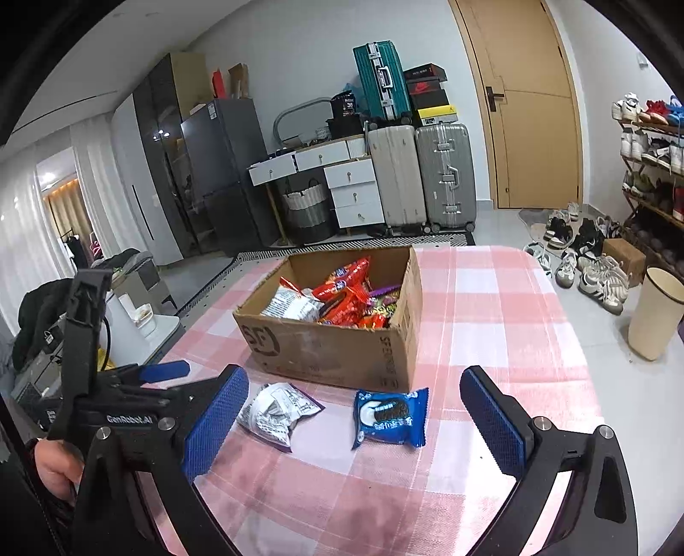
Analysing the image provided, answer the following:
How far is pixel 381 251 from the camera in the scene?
39.8cm

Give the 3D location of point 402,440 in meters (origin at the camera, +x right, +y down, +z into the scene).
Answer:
(0.051, 0.157, 0.252)

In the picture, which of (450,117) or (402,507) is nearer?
(402,507)

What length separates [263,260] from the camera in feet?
7.837

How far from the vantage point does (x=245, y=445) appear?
28.4cm

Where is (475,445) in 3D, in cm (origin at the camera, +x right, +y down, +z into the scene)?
(13.1, 16.2, 22.9)

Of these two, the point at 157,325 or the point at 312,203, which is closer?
the point at 157,325

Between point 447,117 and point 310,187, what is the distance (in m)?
1.399

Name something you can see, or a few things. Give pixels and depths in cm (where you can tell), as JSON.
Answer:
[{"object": "pink checked table", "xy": [492, 308], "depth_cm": 40.3}, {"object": "cream bin", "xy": [656, 319]}, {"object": "blue cookie packet", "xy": [391, 417], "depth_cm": 25.6}, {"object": "cardboard box", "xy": [334, 347], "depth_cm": 28.8}, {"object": "dark fridge", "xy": [222, 180], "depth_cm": 223.6}, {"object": "crumpled silver snack bag", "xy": [274, 411], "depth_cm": 27.6}]

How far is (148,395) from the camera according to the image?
119 millimetres

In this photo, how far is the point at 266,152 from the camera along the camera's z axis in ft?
8.032

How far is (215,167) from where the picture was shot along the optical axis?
216.9 centimetres

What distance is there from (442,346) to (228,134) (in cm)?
262.4

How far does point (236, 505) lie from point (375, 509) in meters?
0.164

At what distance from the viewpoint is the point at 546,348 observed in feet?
0.988

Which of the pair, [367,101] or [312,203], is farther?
[312,203]

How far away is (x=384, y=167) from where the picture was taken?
1.869 meters

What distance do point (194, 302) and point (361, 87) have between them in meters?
2.356
